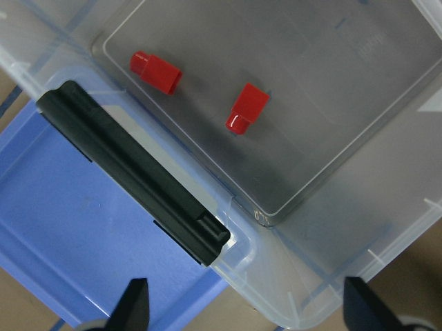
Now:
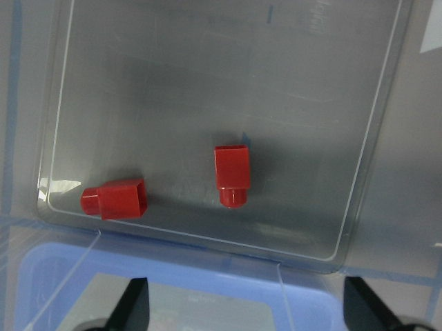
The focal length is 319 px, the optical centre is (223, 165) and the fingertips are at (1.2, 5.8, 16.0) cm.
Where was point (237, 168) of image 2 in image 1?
[254, 105]
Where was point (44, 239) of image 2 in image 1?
[85, 66]
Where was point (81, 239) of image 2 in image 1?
[111, 84]
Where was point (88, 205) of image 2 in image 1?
[136, 63]
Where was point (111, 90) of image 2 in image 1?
out of view
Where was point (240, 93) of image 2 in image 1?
[286, 61]
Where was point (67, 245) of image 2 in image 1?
[101, 80]
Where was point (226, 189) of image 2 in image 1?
[236, 114]
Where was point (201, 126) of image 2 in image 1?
[246, 64]
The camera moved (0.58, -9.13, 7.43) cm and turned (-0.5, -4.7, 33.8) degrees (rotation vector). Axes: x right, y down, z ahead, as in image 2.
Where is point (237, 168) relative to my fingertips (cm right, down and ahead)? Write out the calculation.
In image 1: (254, 105)
Lens distortion: small
With the camera's turn undone = (254, 105) rotated by (0.5, 4.7, -33.8) degrees = (239, 87)
Shift in y = 87 - 168 = -81 px
Pixels from centre = 87 - 165 = -78 px
Depth = (focal length * move down - pixels from centre * move ahead) / shift = (319 * (-9.13) - (-78) * 7.43) / (-81) = (-2912.47 - (-579.54)) / (-81) = -2332.93 / (-81) = 28.8 cm
Right of the camera = (x - centre x) * depth / focal length = (237 - 223) * 28.8 / 319 = 1.3 cm
Down from the camera = (y - centre y) * depth / focal length = (168 - 165) * 28.8 / 319 = 0.3 cm
From the fingertips = (right, down, depth) - fingertips = (1.3, 0.3, 28.8) - (1.2, 5.8, 16.0) = (0.1, -5.5, 12.8) cm
Would closing now pinch that exact spot? no
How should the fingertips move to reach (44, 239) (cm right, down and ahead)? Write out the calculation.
In image 1: (85, 66)
Lens distortion: small
With the camera's turn undone = (85, 66) rotated by (0.5, 4.7, -33.8) degrees = (83, 150)
Shift in y = 150 - 239 = -89 px
Pixels from centre = 150 - 165 = -15 px
Depth = (focal length * move down - pixels from centre * move ahead) / shift = (319 * (-9.13) - (-15) * 7.43) / (-89) = (-2912.47 - (-111.45)) / (-89) = -2801.02 / (-89) = 31.5 cm
Right of the camera = (x - centre x) * depth / focal length = (44 - 223) * 31.5 / 319 = -17.7 cm
Down from the camera = (y - centre y) * depth / focal length = (239 - 165) * 31.5 / 319 = 7.3 cm
From the fingertips = (right, down, depth) - fingertips = (-17.7, 7.3, 31.5) - (1.2, 5.8, 16.0) = (-18.9, 1.5, 15.5) cm
Would closing now pinch that exact spot? no
